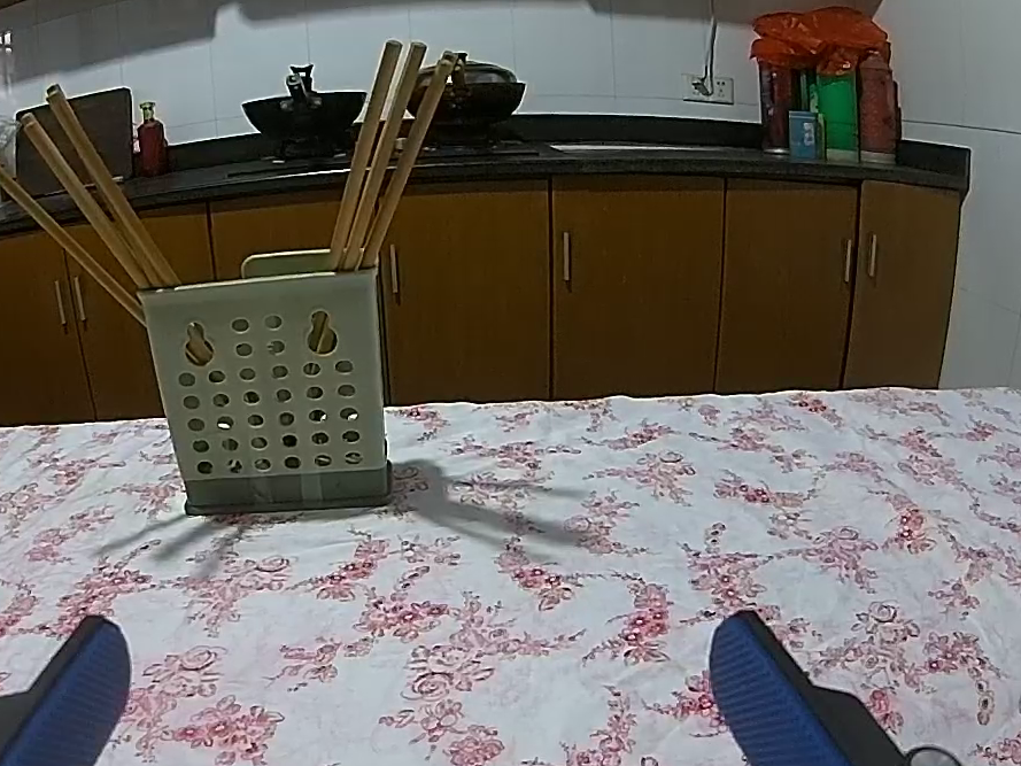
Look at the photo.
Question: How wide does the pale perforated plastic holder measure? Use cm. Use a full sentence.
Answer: To fit around the pale perforated plastic holder, the fingers should spread 13.0 cm.

